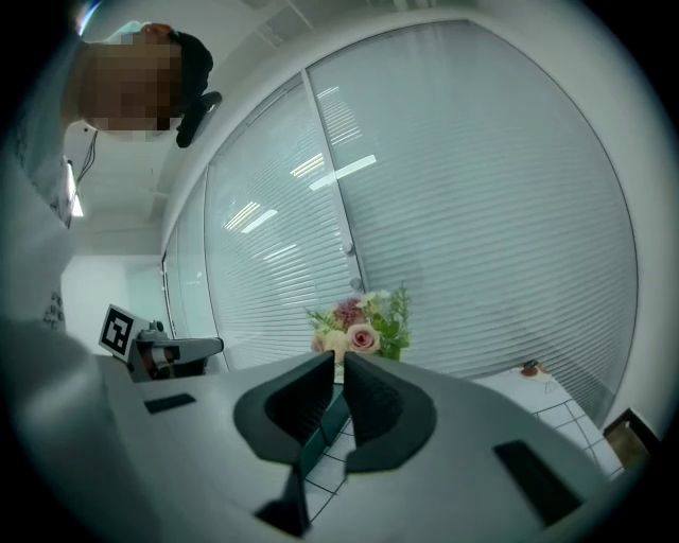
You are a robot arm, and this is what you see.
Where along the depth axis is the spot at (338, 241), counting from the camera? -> 51.3 cm
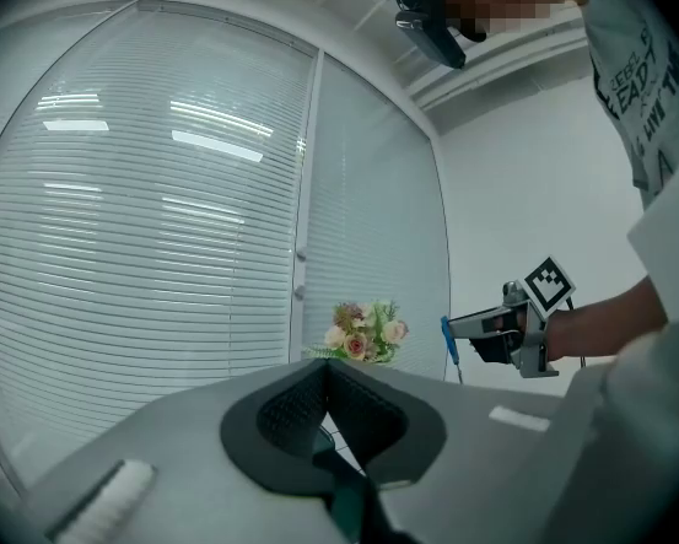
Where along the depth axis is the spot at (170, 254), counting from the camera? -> 32.6 cm
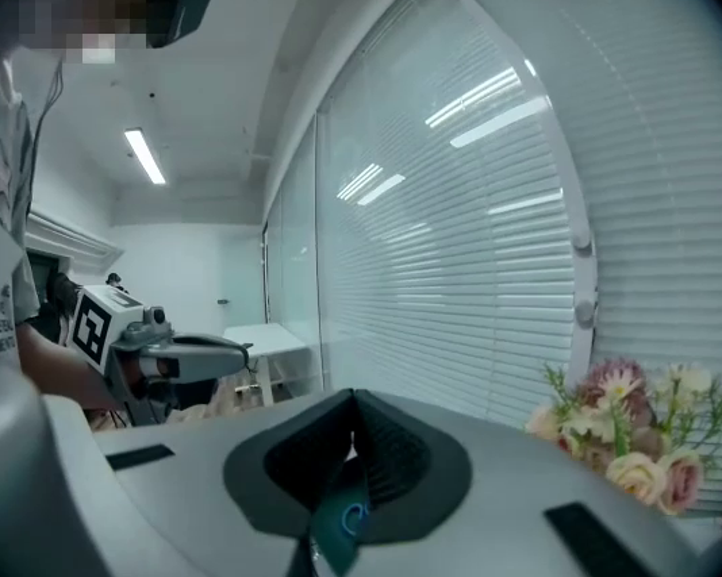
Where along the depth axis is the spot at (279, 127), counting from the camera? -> 238.2 cm
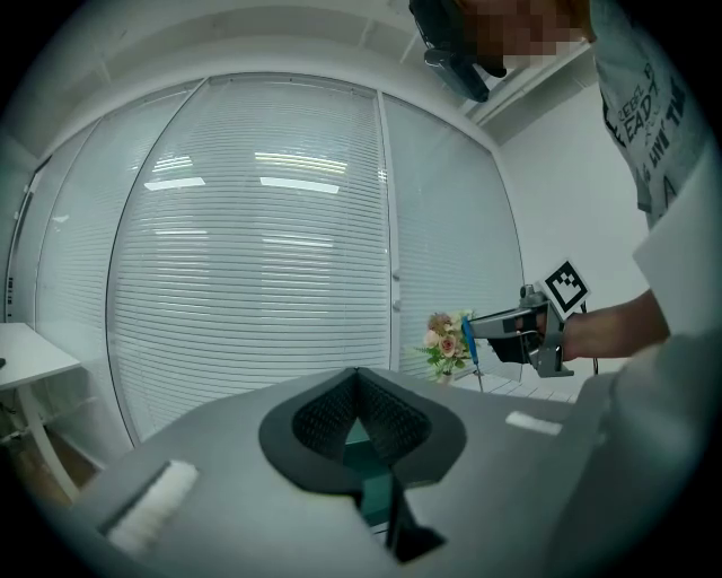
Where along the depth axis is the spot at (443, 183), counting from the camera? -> 76.1 cm
